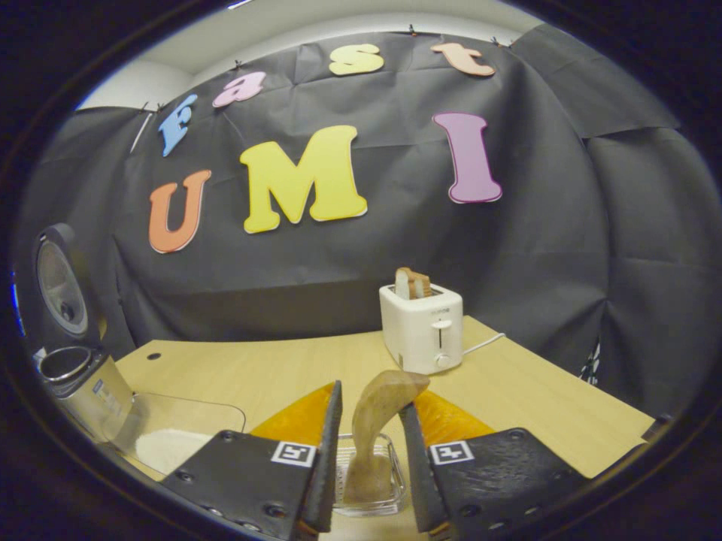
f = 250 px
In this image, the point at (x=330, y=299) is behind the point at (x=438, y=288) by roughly 15.7 centimeters.
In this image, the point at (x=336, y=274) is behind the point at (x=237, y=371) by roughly 15.3 centimeters.
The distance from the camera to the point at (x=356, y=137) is 57.3 centimeters.
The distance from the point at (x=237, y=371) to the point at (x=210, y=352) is 20.1 centimeters.
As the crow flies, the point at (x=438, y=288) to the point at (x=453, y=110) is 58.4 centimeters.
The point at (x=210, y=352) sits 59.0 centimeters from the camera.
